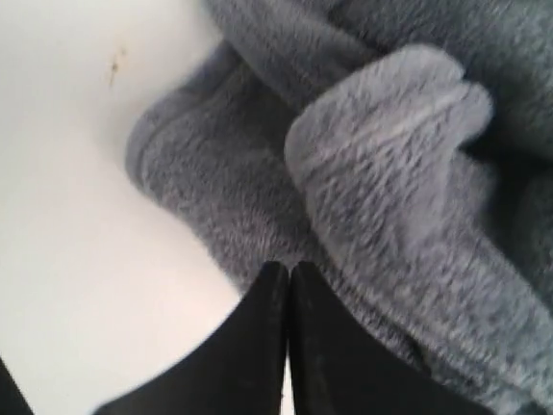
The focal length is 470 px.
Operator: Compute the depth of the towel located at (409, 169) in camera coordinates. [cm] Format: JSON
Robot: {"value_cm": 12.4}
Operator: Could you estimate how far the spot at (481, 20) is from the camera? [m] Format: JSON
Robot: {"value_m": 0.156}
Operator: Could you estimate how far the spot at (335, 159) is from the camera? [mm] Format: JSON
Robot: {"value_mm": 129}
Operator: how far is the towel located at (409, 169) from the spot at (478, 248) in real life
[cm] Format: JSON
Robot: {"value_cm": 3.8}
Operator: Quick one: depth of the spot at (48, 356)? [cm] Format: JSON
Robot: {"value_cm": 25.9}
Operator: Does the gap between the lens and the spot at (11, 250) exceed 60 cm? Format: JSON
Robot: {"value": false}
